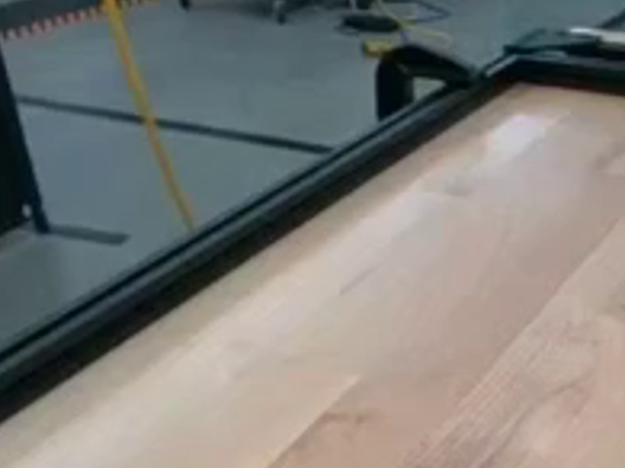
[request] what depth is point 104,200 at
Give it in meters. Answer in JSON.
[reply] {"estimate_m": 3.106}
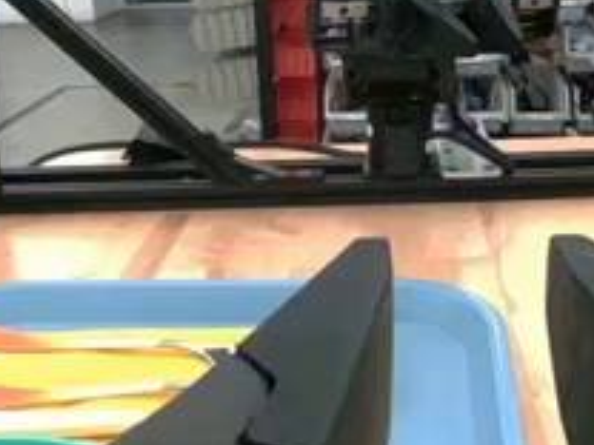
[request] what depth is point 489,289 at
Give it in meters. Answer in JSON.
[reply] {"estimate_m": 0.587}
